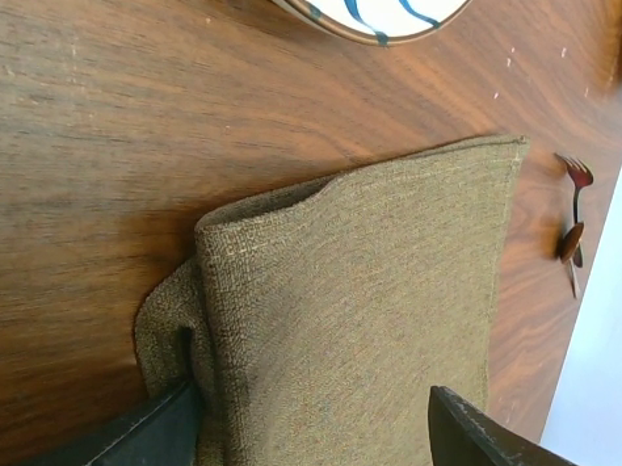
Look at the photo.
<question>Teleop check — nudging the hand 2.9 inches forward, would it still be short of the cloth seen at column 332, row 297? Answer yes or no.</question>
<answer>No.</answer>
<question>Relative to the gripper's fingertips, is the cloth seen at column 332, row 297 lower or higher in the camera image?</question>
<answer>Higher.</answer>
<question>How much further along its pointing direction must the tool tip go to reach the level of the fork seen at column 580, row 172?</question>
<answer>0.276 metres.</answer>
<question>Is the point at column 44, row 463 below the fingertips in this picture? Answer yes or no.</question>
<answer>Yes.</answer>
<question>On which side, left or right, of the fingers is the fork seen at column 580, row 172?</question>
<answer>Right.</answer>
